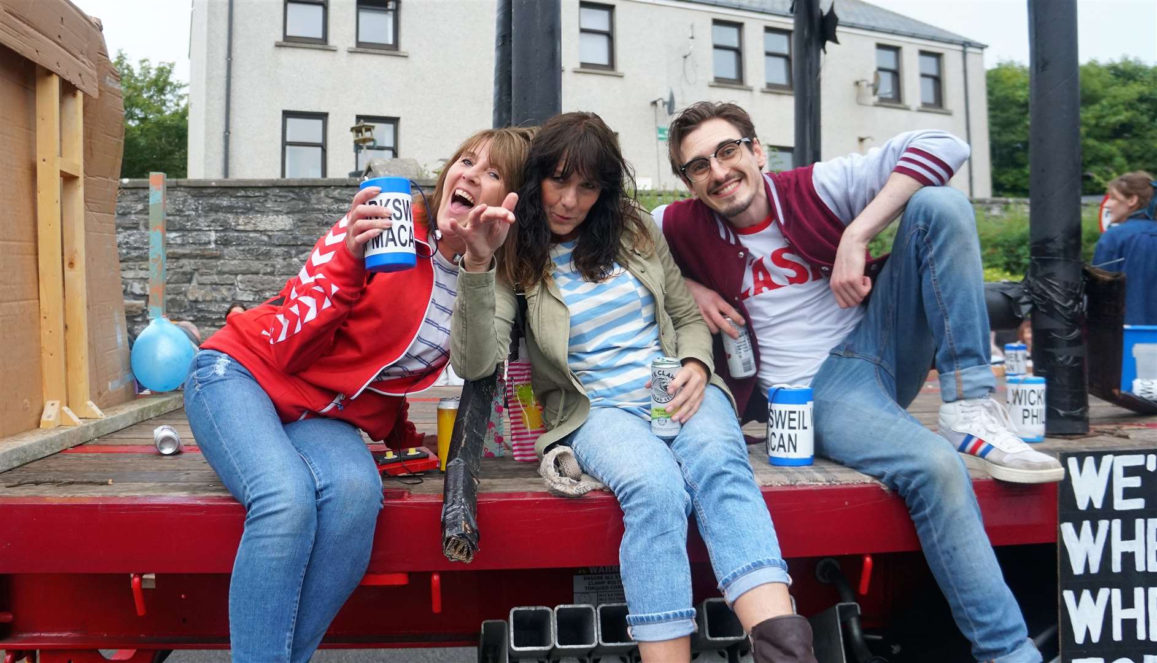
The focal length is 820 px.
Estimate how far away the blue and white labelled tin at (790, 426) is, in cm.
217.4
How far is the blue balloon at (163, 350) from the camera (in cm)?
326.2
